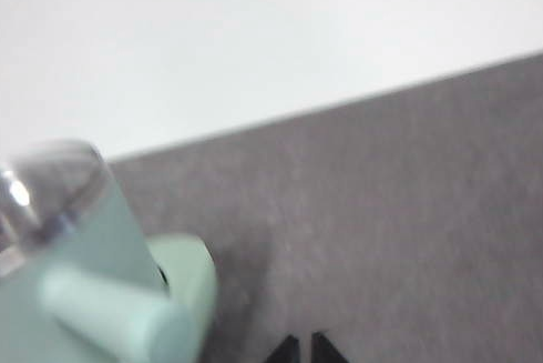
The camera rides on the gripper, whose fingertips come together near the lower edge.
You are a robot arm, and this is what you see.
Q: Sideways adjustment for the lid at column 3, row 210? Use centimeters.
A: left: 17.0 centimeters
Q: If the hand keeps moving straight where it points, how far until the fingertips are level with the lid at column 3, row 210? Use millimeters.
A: 167 millimeters
